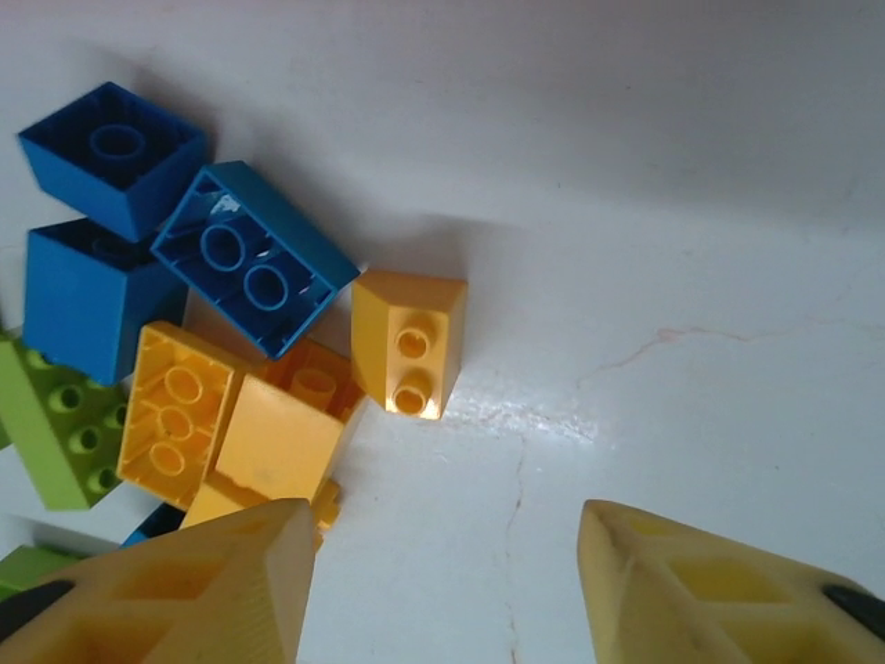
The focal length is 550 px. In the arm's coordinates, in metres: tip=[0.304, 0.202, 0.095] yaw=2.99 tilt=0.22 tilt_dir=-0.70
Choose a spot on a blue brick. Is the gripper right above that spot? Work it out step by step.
Blue brick: pixel (97, 284)
Spot straight below the gripper: (496, 354)
Offset right in the picture: about -0.108 m
Offset up in the picture: about 0.025 m
Picture right, in the arm's axes = (cos(yaw), sin(yaw)) = (cos(2.99), sin(2.99)) = (-0.989, 0.151)
Picture up, in the arm's axes = (-sin(yaw), cos(yaw)) = (-0.151, -0.989)
Move = offset right * picture right + offset up * picture up = -0.108 * (-0.989, 0.151) + 0.025 * (-0.151, -0.989) = (0.103, -0.041) m
New position = tip + move = (0.304, 0.202) + (0.103, -0.041) = (0.407, 0.161) m
Length of the move = sqrt(0.103^2 + (-0.041)^2) = 0.111 m
Lined up (within 0.02 m)? 0.111 >= 0.02, so no
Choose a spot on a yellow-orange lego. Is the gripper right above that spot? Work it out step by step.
Yellow-orange lego: pixel (407, 328)
Spot straight below the gripper: (496, 354)
Offset right in the picture: about -0.020 m
Offset up in the picture: about 0.017 m
Picture right, in the arm's axes = (cos(yaw), sin(yaw)) = (cos(2.99), sin(2.99)) = (-0.989, 0.151)
Picture up, in the arm's axes = (-sin(yaw), cos(yaw)) = (-0.151, -0.989)
Move = offset right * picture right + offset up * picture up = -0.020 * (-0.989, 0.151) + 0.017 * (-0.151, -0.989) = (0.017, -0.020) m
New position = tip + move = (0.304, 0.202) + (0.017, -0.020) = (0.321, 0.182) m
Length of the move = sqrt(0.017^2 + (-0.020)^2) = 0.026 m
Lined up (within 0.02 m)? 0.026 >= 0.02, so no
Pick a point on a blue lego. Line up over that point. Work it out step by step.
Blue lego: pixel (112, 155)
Spot straight below the gripper: (496, 354)
Offset right in the picture: about -0.099 m
Offset up in the picture: about 0.059 m
Picture right, in the arm's axes = (cos(yaw), sin(yaw)) = (cos(2.99), sin(2.99)) = (-0.989, 0.151)
Picture up, in the arm's axes = (-sin(yaw), cos(yaw)) = (-0.151, -0.989)
Move = offset right * picture right + offset up * picture up = -0.099 * (-0.989, 0.151) + 0.059 * (-0.151, -0.989) = (0.089, -0.073) m
New position = tip + move = (0.304, 0.202) + (0.089, -0.073) = (0.393, 0.129) m
Length of the move = sqrt(0.089^2 + (-0.073)^2) = 0.115 m
Lined up to begin with (within 0.02 m)? 0.115 >= 0.02, so no
